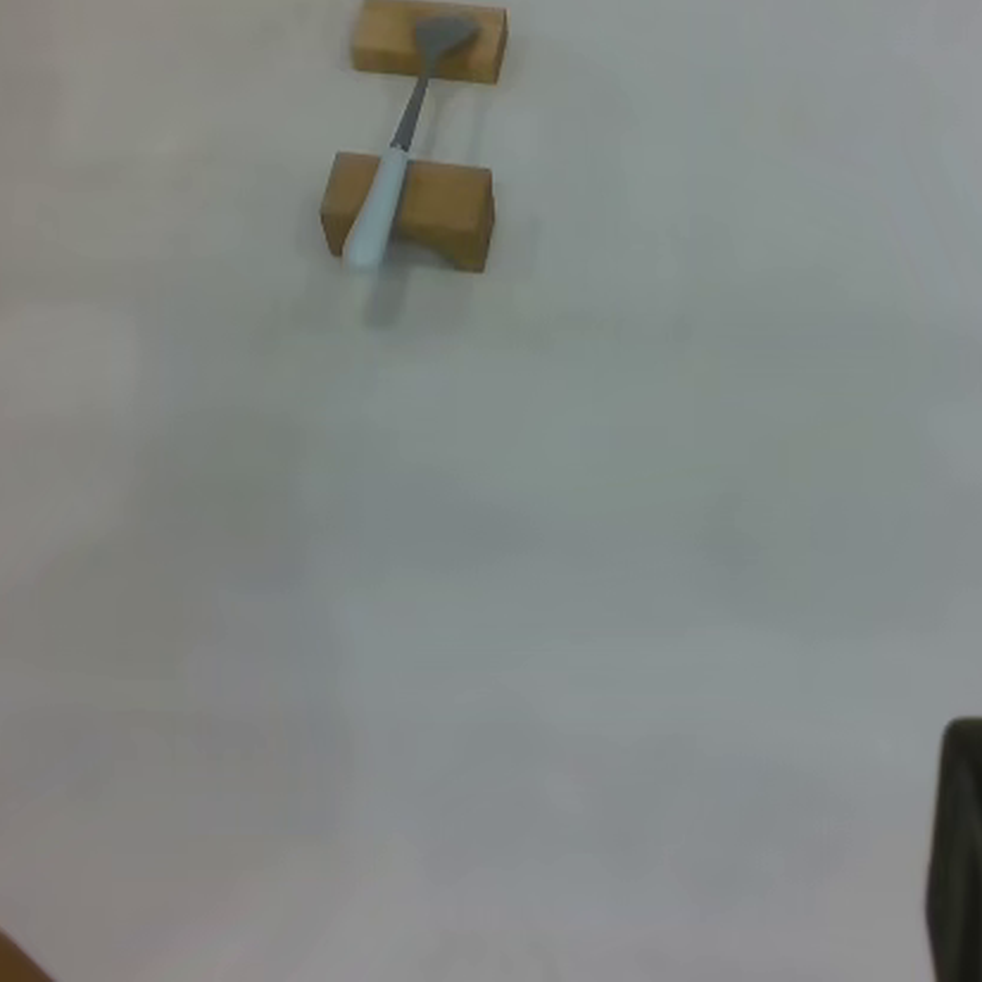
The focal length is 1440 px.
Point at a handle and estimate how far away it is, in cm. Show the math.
Location: (364, 246)
Edges: (358, 266), (397, 149)
Apparent size = √((397 - 358)² + (266 - 149)²) = 123 px
Actual size ≈ 4.8 cm
Depth = focal length · actual size / apparent size = 1440 · 4.8 / 123 = 56.2 cm
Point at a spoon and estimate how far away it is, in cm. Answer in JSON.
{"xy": [443, 32], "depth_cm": 61.1}
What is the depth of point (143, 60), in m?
0.625
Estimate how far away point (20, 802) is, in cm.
46.9
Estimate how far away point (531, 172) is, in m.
0.593
